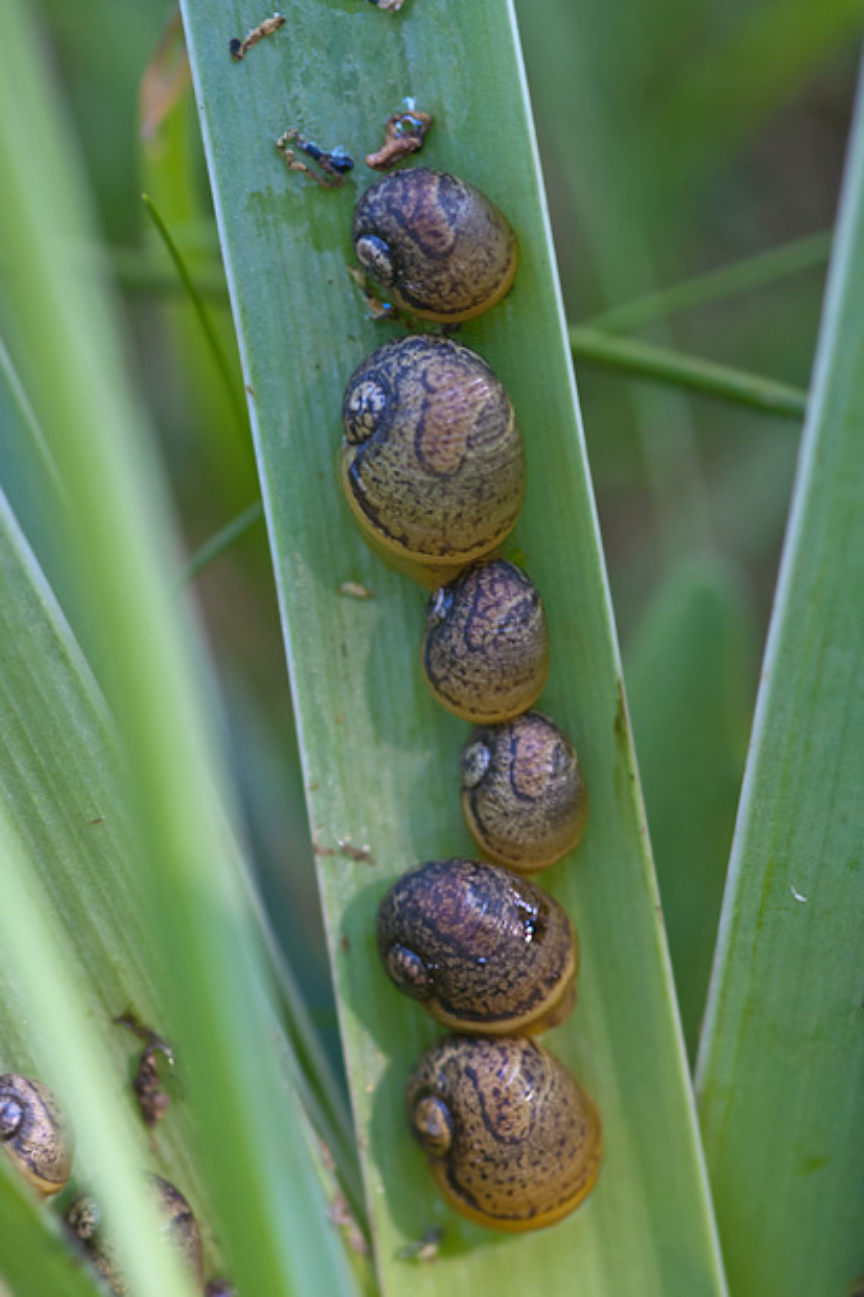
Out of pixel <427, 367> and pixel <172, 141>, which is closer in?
pixel <427, 367>
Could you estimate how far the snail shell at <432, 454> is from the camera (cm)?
17.1 centimeters
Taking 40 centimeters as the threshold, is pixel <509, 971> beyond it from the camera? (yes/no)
no
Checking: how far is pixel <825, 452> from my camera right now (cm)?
15.3 centimeters
